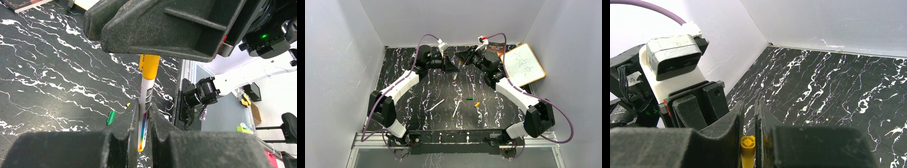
- The thin whitish pen located at (x=145, y=101): nearer than 2 in to the end effector's fingertips? (Y/N)
- Y
- What is the distance that the fingertips are from the yellow-orange plastic cap located at (x=150, y=66)? Reply in plain English.
- Distance from the fingertips to the yellow-orange plastic cap located at (x=150, y=66): 2 in.
